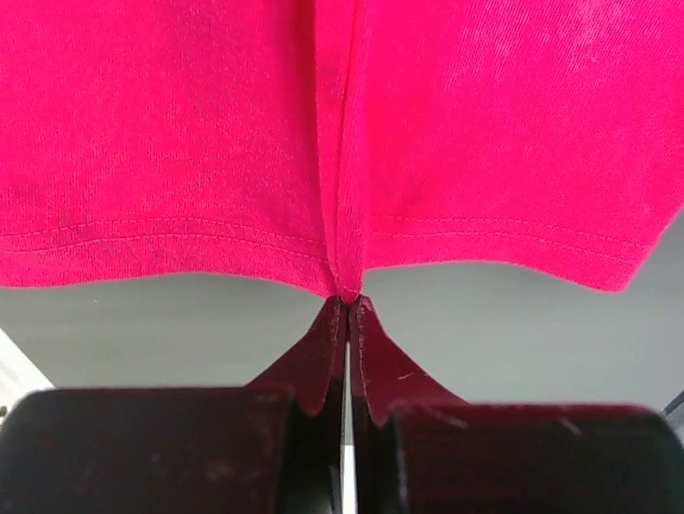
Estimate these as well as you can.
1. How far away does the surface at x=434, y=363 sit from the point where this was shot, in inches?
I'd say 9.0 inches.
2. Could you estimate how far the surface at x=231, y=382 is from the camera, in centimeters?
I'd estimate 24.1 centimeters.
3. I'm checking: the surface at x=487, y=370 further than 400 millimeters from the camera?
No
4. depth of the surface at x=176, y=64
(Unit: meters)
About 0.118 meters from the camera.
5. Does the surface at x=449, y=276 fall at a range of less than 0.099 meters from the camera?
No
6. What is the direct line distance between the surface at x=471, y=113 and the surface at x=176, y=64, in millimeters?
Straight line: 78 millimeters.
